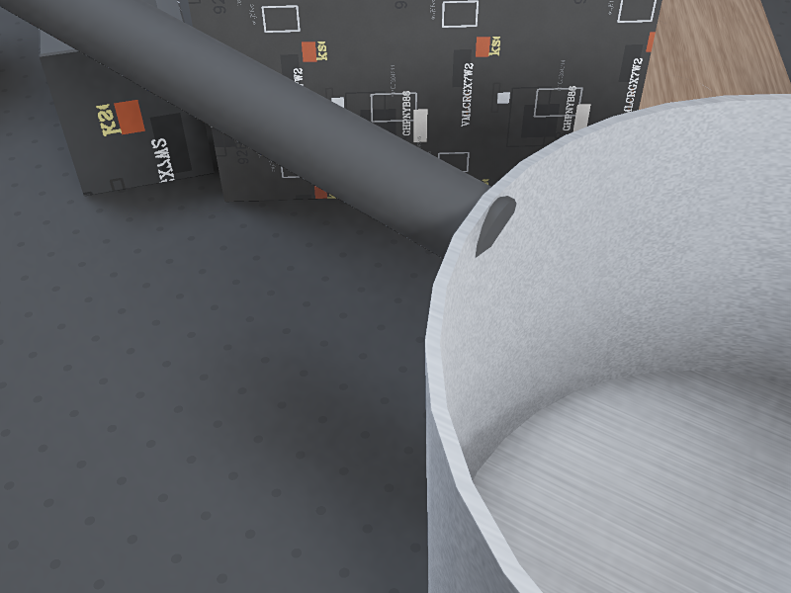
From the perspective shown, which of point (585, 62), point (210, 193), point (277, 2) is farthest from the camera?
point (210, 193)

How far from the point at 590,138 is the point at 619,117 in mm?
12

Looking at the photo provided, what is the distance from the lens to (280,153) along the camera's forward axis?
0.225 metres

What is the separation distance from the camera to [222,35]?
1.114 ft

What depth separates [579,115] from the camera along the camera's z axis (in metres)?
0.372

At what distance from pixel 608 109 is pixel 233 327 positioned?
0.185 m

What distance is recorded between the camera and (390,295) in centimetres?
35.1

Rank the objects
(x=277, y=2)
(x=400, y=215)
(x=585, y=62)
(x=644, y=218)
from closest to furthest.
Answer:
(x=400, y=215)
(x=644, y=218)
(x=277, y=2)
(x=585, y=62)

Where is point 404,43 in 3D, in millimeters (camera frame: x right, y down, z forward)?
(4, -102, 346)

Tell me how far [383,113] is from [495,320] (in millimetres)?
155

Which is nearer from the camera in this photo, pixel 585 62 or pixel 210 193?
pixel 585 62

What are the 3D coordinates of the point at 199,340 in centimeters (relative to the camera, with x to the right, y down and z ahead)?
(-7.6, 1.7, 33.3)

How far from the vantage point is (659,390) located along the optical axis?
0.308 metres

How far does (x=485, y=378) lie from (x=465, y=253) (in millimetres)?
65

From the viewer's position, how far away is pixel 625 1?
0.337 metres

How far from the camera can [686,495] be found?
0.276m

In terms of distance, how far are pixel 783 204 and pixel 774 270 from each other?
0.087 ft

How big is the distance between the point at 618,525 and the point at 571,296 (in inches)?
2.89

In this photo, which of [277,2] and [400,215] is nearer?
[400,215]

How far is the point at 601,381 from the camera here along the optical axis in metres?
0.310

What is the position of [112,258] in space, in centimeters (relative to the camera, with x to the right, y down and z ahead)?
(-12.2, -1.6, 36.9)

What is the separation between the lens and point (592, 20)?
1.123ft
